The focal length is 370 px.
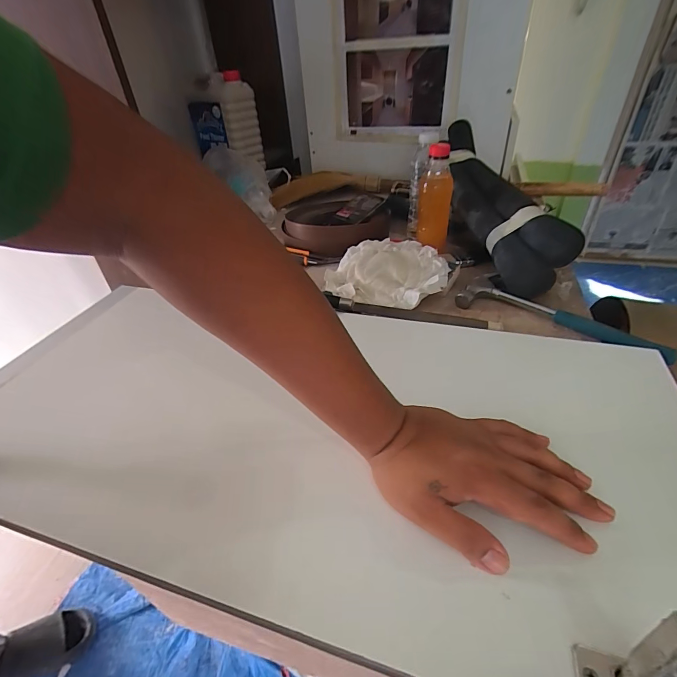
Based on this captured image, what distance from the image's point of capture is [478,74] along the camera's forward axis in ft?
2.738

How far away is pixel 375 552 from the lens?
26.7 centimetres

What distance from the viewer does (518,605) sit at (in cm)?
23.4

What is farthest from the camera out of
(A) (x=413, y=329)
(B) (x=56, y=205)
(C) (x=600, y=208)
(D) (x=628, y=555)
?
(C) (x=600, y=208)

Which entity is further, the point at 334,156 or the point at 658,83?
the point at 658,83

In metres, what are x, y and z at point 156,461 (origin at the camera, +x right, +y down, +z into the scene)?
(-0.168, 0.114, 0.341)

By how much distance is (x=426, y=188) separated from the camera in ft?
1.886

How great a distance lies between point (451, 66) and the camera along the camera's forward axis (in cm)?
88.9

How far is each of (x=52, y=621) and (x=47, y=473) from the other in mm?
875

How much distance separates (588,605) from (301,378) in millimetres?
232

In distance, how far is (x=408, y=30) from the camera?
0.893 m

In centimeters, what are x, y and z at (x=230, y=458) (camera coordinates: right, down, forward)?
(-9.9, 11.0, 33.8)

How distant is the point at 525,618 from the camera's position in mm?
228

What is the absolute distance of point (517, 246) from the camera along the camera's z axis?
51.0 cm

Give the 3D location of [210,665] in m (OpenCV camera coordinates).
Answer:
(-0.286, 0.729, 0.820)

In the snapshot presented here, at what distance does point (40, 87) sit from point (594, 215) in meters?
2.423

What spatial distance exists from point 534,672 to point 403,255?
0.498 meters

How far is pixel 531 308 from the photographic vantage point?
50.4 cm

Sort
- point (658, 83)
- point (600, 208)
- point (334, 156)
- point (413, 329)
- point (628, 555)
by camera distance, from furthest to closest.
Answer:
point (600, 208)
point (658, 83)
point (334, 156)
point (413, 329)
point (628, 555)

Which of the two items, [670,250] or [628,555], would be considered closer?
[628,555]

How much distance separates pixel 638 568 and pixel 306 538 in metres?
0.229

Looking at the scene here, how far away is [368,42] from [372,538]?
1.046 meters

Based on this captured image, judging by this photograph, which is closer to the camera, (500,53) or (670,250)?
(500,53)
